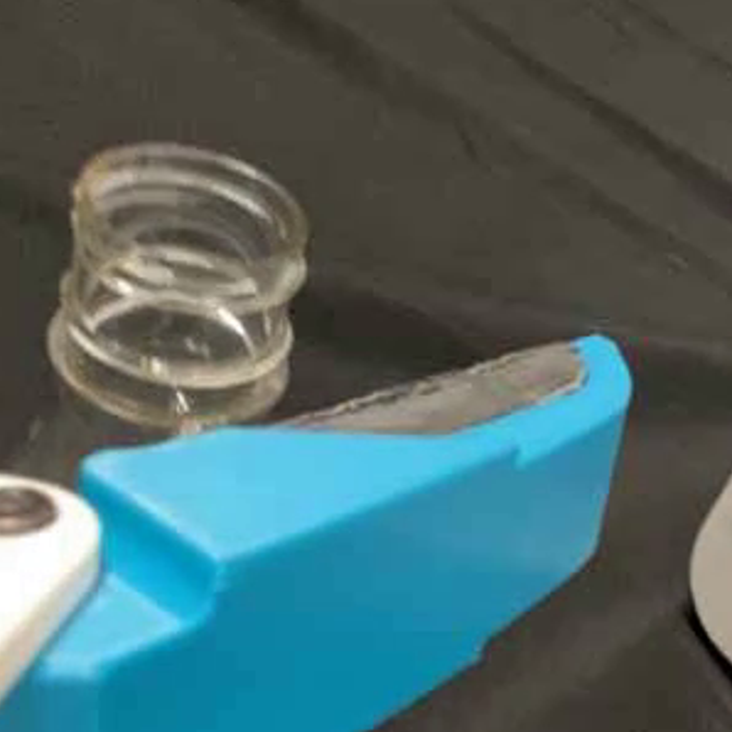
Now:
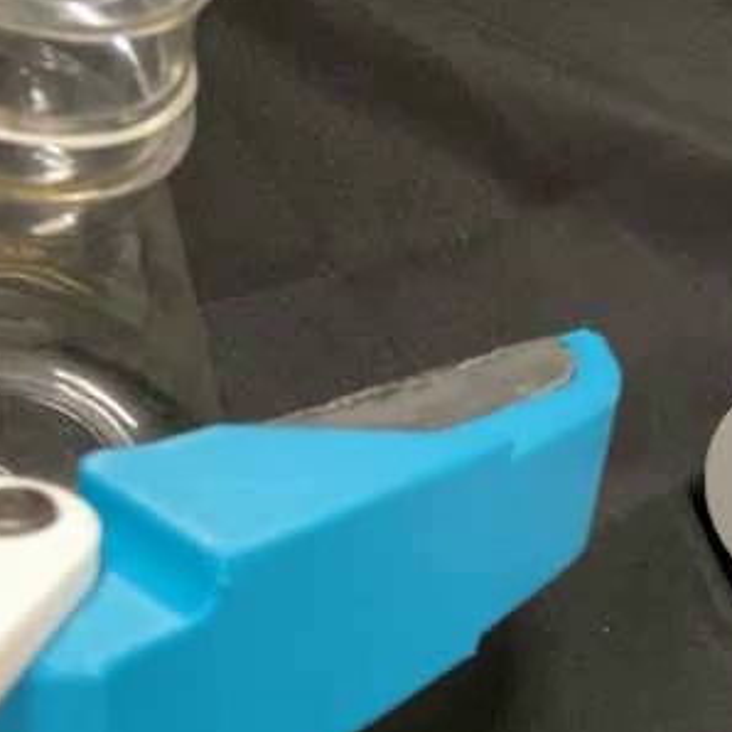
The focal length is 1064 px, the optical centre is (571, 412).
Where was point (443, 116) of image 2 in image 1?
[419, 353]
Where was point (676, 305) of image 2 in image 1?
[639, 468]
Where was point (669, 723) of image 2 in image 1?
out of view
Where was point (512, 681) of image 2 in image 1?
out of view
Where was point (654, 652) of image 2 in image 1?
out of view
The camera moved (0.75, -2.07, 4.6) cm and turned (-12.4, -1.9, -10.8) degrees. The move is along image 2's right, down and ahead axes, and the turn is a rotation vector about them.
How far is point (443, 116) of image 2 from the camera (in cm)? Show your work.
In image 1: (419, 353)
Lens distortion: small
With the camera's turn undone = (419, 353) rotated by (12.4, 1.9, 10.8) degrees = (486, 92)
Disparity in x = 486 - 443 = 43 px
Pixels from centre = 486 - 571 = -85 px
Depth = (focal length × move right - pixels from centre × move ahead) / disparity = (1064 × 0.75 - (-85) × 4.6) / 43 = (798 - (-391)) / 43 = 1189 / 43 = 27.7 cm
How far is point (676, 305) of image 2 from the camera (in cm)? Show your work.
In image 1: (639, 468)
Lens distortion: small
With the camera's turn undone = (639, 468) rotated by (12.4, 1.9, 10.8) degrees = (685, 253)
Disparity in y = 253 - 305 = -52 px
Pixels from centre = 253 - 412 = -159 px
Depth = (focal length × move down - pixels from centre × move ahead) / disparity = (1064 × (-2.07) - (-159) × 4.6) / (-52) = (-2202.48 - (-731.4)) / (-52) = -1471.08 / (-52) = 28.3 cm
